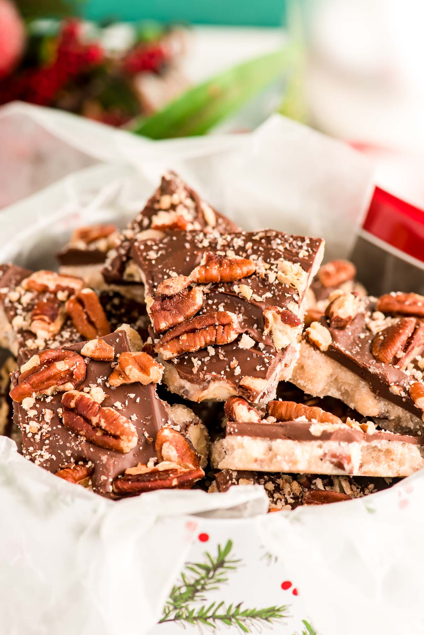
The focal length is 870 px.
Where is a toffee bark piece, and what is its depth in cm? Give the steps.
Pixel: (89, 418)
Endpoints: (22, 433), (192, 414)
Span in pixels = √((192 - 22)² + (433 - 414)²) = 171 px
Actual span ≈ 5.4 cm
Distance from the camera = focal length × actual span / span in pixels = 870 × 5.4 / 171 = 27.5 cm
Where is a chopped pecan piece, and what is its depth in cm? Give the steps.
Pixel: (157, 479)
Endpoints: (112, 486), (204, 472)
Span in pixels = √((204 - 112)² + (486 - 472)²) = 93 px
Actual span ≈ 2.8 cm
Distance from the camera = focal length × actual span / span in pixels = 870 × 2.8 / 93 = 26.2 cm
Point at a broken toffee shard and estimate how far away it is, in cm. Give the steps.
Pixel: (105, 419)
Endpoints: (14, 374), (202, 471)
Span in pixels = √((202 - 14)² + (471 - 374)²) = 212 px
Actual span ≈ 6.7 cm
Distance from the camera = focal length × actual span / span in pixels = 870 × 6.7 / 212 = 27.5 cm
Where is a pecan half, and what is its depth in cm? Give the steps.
Pixel: (165, 470)
Endpoints: (115, 493), (193, 451)
Span in pixels = √((193 - 115)² + (493 - 451)²) = 89 px
Actual span ≈ 2.7 cm
Distance from the camera = focal length × actual span / span in pixels = 870 × 2.7 / 89 = 26.4 cm
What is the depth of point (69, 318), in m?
0.319
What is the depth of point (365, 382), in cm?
29.7
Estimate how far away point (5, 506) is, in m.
0.256
